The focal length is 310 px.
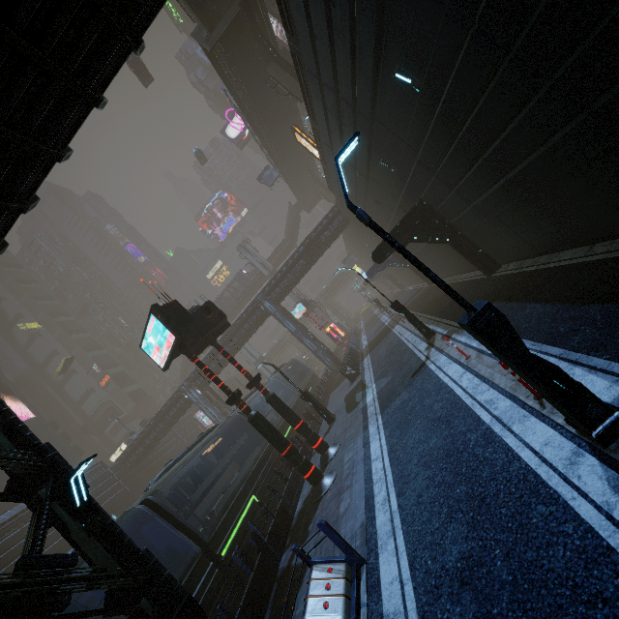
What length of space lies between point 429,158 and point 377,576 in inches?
489

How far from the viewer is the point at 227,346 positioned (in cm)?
3453

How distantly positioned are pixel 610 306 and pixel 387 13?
8581 millimetres

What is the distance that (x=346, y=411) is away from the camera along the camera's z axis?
17.9 m

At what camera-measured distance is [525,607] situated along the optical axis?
12.0 ft

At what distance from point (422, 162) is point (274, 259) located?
48.0m

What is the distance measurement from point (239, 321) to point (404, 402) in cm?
2652

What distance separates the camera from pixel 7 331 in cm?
7019

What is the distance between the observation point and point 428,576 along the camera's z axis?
5.07 m

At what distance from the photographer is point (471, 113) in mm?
8422

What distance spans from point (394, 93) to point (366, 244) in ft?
99.2

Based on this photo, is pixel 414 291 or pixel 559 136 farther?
pixel 414 291

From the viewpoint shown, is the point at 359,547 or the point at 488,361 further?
the point at 488,361

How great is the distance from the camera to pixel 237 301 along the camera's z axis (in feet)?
197

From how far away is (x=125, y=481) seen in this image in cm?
3597

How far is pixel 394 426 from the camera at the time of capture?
426 inches

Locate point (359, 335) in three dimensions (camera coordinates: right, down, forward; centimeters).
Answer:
(753, 388, 4681)

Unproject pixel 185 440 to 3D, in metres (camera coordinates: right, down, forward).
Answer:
(-19.01, 20.05, 47.34)

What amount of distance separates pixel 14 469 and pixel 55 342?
83287mm

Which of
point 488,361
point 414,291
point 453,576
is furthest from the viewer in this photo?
point 414,291

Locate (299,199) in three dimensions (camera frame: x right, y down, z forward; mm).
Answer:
(-1868, -20195, 56938)

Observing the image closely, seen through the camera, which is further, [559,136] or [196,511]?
[196,511]

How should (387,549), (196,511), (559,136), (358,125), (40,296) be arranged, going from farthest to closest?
(40,296), (196,511), (358,125), (559,136), (387,549)
